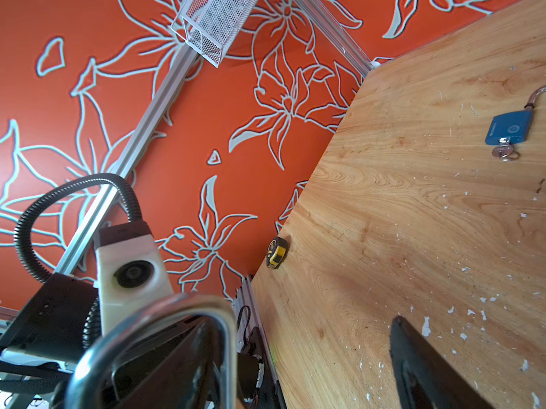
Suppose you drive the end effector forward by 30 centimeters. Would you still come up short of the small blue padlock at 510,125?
nope
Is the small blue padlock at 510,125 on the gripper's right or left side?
right
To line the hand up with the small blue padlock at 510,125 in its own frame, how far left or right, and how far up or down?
right by 24.9 centimeters, then up by 3.7 centimeters
